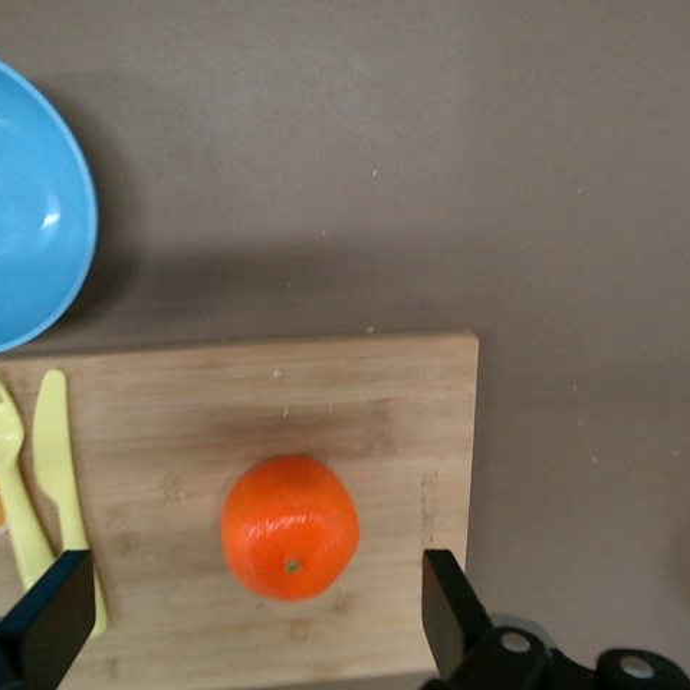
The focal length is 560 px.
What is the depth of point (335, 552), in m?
0.28
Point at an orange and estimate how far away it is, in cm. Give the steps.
Location: (288, 521)
Endpoints: (290, 456), (290, 600)
Size in pixels = 600 - 456 = 144 px
Physical size ≈ 7.4 cm
Depth = focal length * physical size / size in pixels = 560 * 7.4 / 144 = 28.8 cm
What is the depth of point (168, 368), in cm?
30.5
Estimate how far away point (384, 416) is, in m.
0.32
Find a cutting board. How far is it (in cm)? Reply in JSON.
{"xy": [170, 423], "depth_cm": 31.4}
